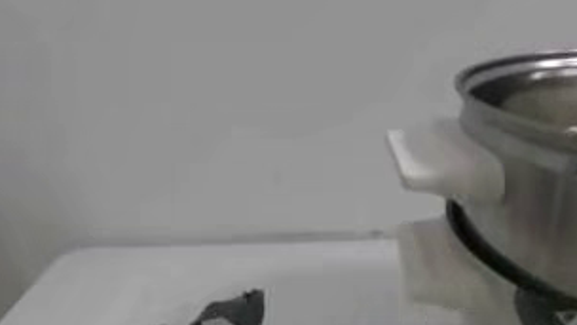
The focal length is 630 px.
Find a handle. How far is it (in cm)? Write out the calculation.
Pixel: (448, 166)
Edges: (395, 160), (498, 160)
Apparent size = 498 − 395 = 103 px
Real size ≈ 4.8 cm
Depth = focal length × real size ÷ apparent size = 630 × 4.8 ÷ 103 = 29.4 cm
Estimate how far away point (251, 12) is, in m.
0.600
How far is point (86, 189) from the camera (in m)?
0.644
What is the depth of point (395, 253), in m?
0.634
